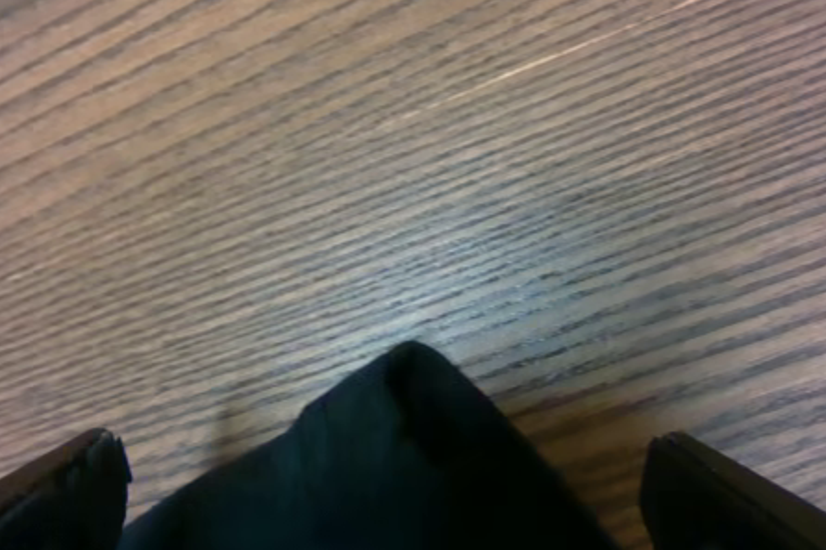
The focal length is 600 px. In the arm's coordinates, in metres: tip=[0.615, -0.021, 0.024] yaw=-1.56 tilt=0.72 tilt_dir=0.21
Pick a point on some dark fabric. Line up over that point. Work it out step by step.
Dark fabric: pixel (402, 487)
Spot straight below the gripper: (404, 454)
Gap right in the image ~ 0.000 m
Gap up in the image ~ -0.006 m
Image right, in the arm's axes = (cos(yaw), sin(yaw)) = (cos(-1.56), sin(-1.56)) = (0.011, -1.000)
Image up, in the arm's axes = (-sin(yaw), cos(yaw)) = (1.000, 0.011)
Move = gap right * image right + gap up * image up = 0.000 * (0.011, -1.000) + (-0.006) * (1.000, 0.011) = (-0.006, 0.000) m
Goal = tip + move = (0.615, -0.021) + (-0.006, 0.000) = (0.609, -0.021) m
Distance to move = sqrt((-0.006)**2 + 0.000**2) = 0.006 m
Lined up before the move (within 0.02 m)? 0.006 < 0.02, so yes
